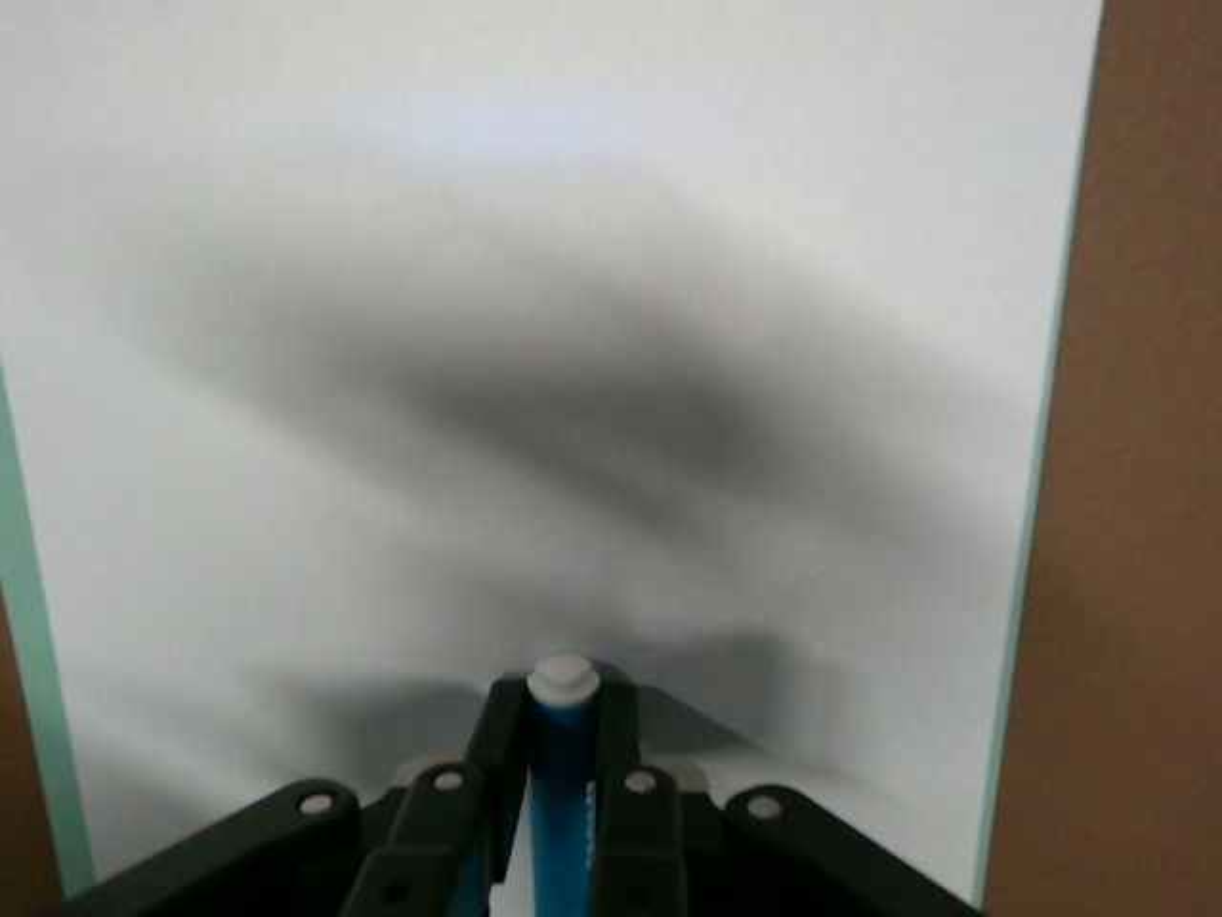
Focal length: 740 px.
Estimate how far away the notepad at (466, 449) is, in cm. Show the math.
True size ≈ 21.1 cm
Opposite edges: (18, 449), (1033, 449)
Size in the image = 1033 − 18 = 1015 px
Distance = focal length × true size ÷ size in the image = 740 × 21.1 ÷ 1015 = 15.4 cm
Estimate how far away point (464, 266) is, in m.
0.143
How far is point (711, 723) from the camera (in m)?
0.164
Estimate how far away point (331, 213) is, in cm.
14.2
